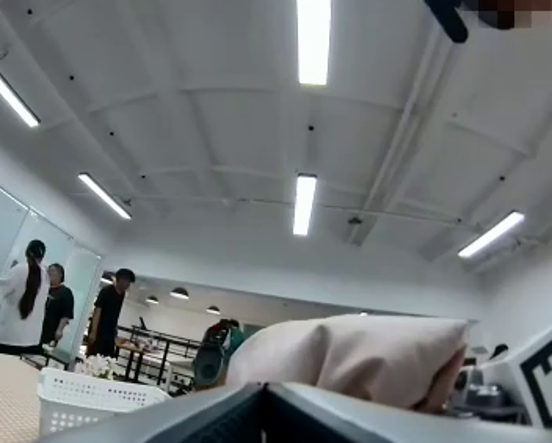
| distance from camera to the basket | 0.42m |
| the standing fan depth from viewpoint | Standing fan not visible |
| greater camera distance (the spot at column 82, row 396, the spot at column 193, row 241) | The spot at column 193, row 241 |
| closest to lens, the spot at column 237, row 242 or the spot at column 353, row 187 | The spot at column 353, row 187 |
